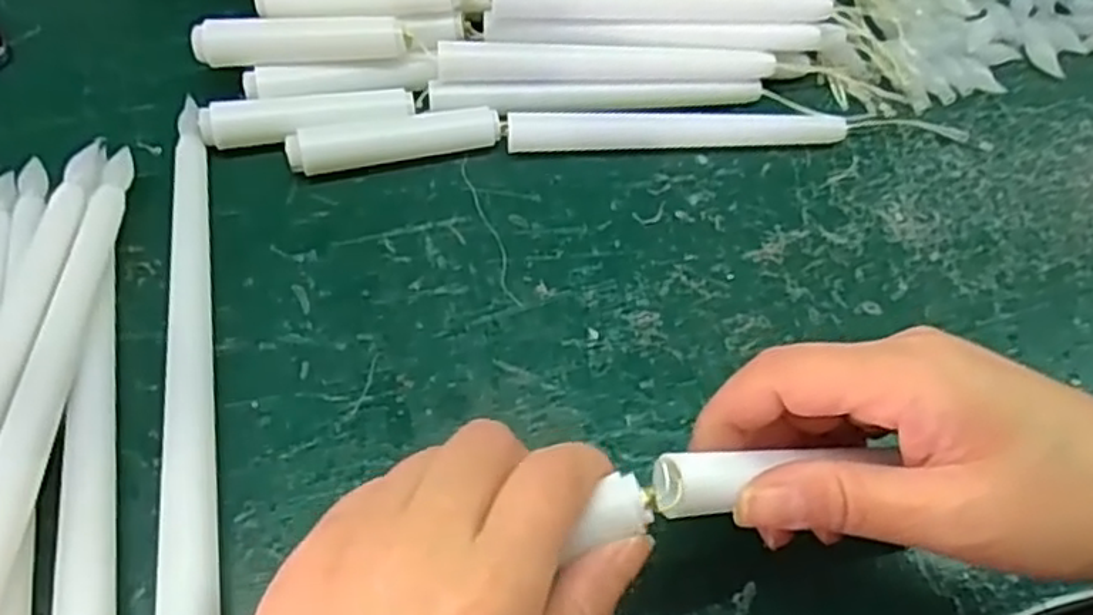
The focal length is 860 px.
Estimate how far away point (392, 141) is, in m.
0.35
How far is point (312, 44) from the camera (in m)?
0.36
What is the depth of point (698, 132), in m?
0.37
